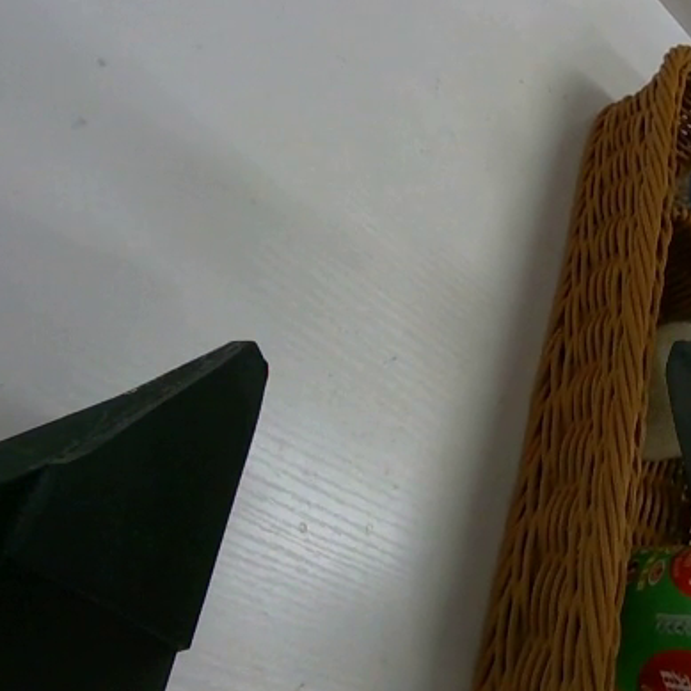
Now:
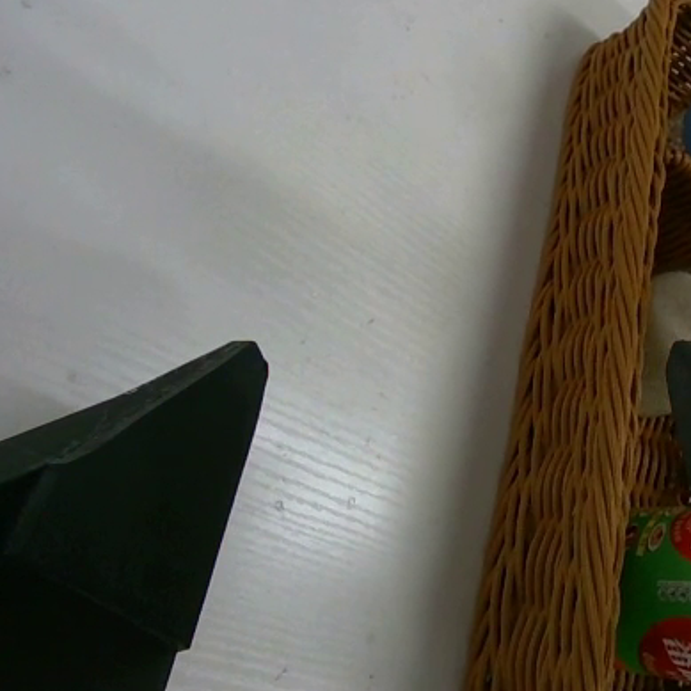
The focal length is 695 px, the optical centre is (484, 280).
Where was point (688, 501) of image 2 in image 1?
[688, 542]
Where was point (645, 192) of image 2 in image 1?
[653, 247]
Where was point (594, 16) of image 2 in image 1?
[608, 79]
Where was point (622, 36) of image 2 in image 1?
[634, 99]
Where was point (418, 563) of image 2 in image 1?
[429, 591]
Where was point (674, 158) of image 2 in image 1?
[680, 215]
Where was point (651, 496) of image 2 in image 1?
[652, 537]
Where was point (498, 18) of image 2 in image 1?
[518, 79]
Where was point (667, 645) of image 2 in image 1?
[664, 677]
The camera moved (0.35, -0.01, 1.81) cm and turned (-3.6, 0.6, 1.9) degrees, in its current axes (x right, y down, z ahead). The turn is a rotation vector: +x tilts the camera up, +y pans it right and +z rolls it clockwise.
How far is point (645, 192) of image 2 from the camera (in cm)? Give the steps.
Same point in image 1: (653, 247)
Lens distortion: small
With the camera's turn undone = (653, 247) rotated by (3.6, -0.6, -1.9) degrees = (644, 198)
Disparity in y = 198 - 192 = 6 px, too small to triangulate
Depth: about 27.0 cm
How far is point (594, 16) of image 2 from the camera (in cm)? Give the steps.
Same point in image 1: (608, 79)
Lens distortion: small
With the camera's turn undone = (608, 79) rotated by (3.6, -0.6, -1.9) degrees = (595, 27)
Disparity in y = 27 - 16 = 11 px
Pixels from centre = 27 - 280 = -253 px
Depth = (focal length * move down - pixels from centre * move ahead) / disparity = (695 * (-0.01) - (-253) * 1.81) / 11 = (-6.95 - (-457.93)) / 11 = 450.98 / 11 = 41.0 cm
